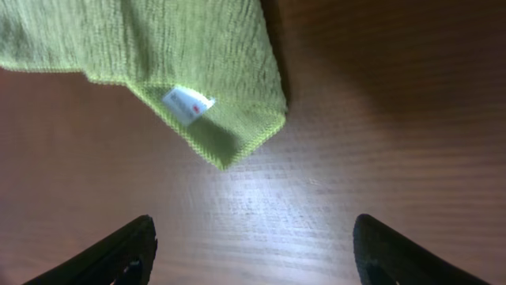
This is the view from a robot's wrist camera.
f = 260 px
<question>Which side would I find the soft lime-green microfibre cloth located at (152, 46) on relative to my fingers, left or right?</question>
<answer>left</answer>
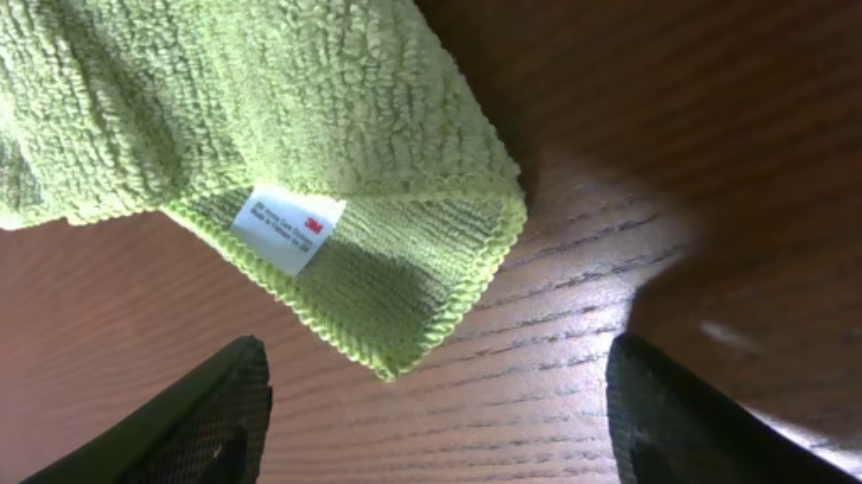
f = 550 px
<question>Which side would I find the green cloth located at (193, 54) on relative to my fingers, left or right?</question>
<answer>left</answer>
